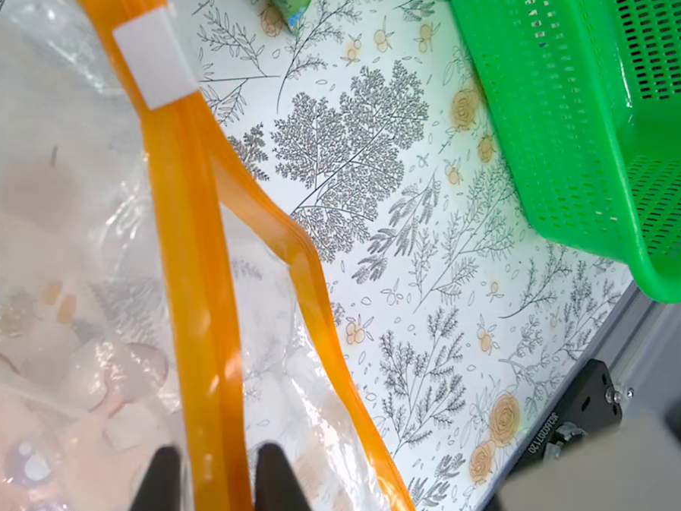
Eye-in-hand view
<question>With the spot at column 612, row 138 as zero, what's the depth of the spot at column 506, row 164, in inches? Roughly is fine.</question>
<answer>about 4 in</answer>
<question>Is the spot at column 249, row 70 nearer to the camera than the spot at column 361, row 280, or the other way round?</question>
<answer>the spot at column 249, row 70</answer>
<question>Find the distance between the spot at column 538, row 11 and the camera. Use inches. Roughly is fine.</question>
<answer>about 14 in</answer>
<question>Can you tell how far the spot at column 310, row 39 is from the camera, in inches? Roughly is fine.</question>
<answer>about 13 in</answer>
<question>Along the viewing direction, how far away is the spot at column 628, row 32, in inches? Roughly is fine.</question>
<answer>about 22 in</answer>
